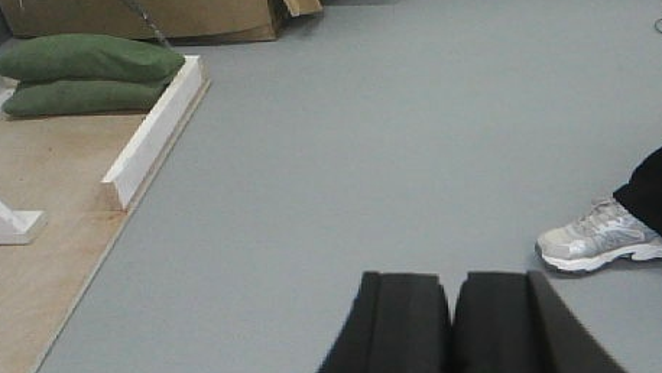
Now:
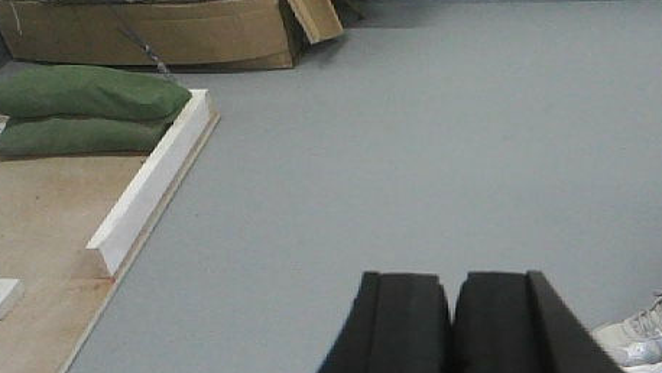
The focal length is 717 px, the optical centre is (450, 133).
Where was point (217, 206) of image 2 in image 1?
[214, 153]
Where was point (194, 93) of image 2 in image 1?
[187, 58]
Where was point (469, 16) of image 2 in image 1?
out of view
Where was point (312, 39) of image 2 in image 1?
[293, 13]
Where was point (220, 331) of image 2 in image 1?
[223, 248]
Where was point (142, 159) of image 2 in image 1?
[143, 115]
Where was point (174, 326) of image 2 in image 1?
[182, 245]
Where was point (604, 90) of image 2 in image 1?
[559, 53]
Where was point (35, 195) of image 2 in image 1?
[48, 148]
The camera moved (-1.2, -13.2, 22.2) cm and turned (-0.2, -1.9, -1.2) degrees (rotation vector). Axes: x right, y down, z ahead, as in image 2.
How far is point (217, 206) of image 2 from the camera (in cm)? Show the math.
In image 1: (214, 153)
Lens distortion: small
With the camera's turn undone = (214, 153) rotated by (0.2, 1.9, 1.2) degrees = (240, 146)
Shift in y = 146 - 206 = -60 px
Pixels from centre = 146 - 133 = 13 px
Depth = (focal length * move down - pixels from centre * move ahead) / shift = (717 * (-13.2) - 13 * 22.2) / (-60) = (-9464.4 - 288.6) / (-60) = -9753 / (-60) = 162.6 cm
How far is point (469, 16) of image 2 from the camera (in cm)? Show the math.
In image 1: out of view, so can't triangulate
Depth by eye ~ 256.6 cm
